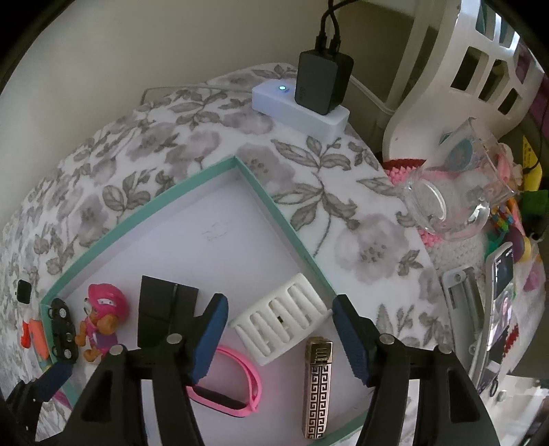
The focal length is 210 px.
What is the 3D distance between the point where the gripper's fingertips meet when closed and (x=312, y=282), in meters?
0.037

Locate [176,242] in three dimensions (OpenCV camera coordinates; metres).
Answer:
(-0.088, 0.000, 0.169)

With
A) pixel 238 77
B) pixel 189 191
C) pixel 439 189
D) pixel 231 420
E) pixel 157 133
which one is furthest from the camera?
pixel 238 77

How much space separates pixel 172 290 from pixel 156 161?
16.9 centimetres

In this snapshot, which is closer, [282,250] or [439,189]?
[282,250]

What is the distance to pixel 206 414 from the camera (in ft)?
0.396

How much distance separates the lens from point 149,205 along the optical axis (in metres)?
0.154

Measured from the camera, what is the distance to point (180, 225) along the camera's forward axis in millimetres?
174

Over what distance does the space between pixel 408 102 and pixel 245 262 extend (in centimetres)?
21.9

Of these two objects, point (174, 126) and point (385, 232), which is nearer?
point (385, 232)

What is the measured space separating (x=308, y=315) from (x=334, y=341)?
0.194 ft

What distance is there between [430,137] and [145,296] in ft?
1.096

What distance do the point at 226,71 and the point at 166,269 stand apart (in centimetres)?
36.4

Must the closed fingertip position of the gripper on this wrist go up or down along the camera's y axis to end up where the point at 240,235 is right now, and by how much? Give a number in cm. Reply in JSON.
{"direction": "up", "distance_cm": 4.2}

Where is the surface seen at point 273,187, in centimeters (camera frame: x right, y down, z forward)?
(-0.4, -5.0, 19.0)

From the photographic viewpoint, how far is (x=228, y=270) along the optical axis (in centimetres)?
16.2

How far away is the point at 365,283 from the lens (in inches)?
6.34

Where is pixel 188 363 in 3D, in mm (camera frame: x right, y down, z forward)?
(-33, 44, 63)

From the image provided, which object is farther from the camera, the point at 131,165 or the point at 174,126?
the point at 174,126

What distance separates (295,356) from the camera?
14.0 centimetres

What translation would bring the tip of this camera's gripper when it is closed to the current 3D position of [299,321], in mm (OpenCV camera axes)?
(10, 5, -24)

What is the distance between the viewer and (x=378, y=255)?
16.9cm

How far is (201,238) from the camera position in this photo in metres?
0.171

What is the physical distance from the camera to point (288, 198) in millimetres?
187

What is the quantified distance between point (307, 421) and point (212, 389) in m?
0.075

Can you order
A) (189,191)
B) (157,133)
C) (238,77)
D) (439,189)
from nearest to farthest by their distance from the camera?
1. (189,191)
2. (439,189)
3. (157,133)
4. (238,77)

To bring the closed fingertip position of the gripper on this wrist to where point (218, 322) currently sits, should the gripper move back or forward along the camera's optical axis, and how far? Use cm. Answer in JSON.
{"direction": "back", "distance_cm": 3.4}
